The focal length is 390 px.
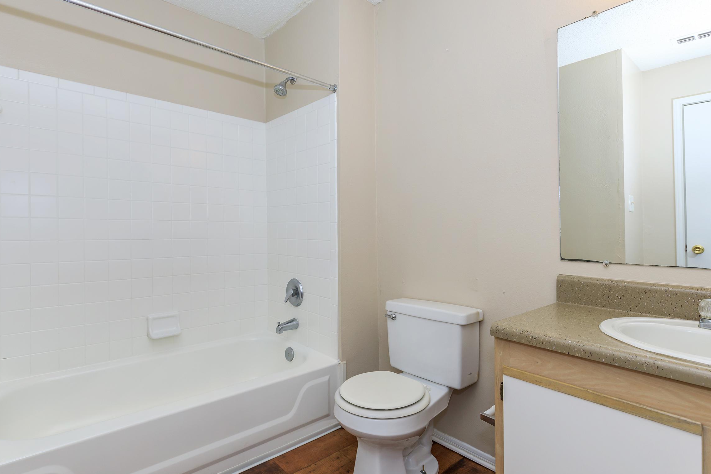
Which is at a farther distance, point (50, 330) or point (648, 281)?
point (50, 330)

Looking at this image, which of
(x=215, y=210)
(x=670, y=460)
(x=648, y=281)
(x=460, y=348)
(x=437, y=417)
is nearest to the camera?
(x=670, y=460)

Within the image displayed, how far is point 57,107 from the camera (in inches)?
73.8

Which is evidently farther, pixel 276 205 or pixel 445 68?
pixel 276 205

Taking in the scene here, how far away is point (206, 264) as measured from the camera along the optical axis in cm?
239

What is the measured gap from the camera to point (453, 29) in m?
1.87

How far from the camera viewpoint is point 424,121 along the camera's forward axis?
201cm

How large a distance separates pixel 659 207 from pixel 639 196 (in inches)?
2.7

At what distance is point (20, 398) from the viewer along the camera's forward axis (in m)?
1.71

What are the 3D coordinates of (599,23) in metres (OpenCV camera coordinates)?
(0.89, -0.78, 1.42)

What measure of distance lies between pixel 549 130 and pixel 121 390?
7.76 ft

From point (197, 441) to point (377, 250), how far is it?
51.2 inches

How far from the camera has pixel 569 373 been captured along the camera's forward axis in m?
1.02

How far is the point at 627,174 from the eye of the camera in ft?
4.44

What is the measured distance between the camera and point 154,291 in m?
2.18

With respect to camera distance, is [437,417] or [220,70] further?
[220,70]

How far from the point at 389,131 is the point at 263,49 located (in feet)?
3.97

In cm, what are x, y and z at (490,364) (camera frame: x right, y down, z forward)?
(61, 57, 176)

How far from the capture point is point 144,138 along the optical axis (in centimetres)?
214

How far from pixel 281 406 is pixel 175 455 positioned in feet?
1.60

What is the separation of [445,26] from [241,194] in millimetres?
1549

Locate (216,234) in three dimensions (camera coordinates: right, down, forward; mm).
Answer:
(-874, -16, 2425)

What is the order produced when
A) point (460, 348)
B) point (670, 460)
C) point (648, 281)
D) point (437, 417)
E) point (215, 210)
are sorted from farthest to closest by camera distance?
1. point (215, 210)
2. point (437, 417)
3. point (460, 348)
4. point (648, 281)
5. point (670, 460)
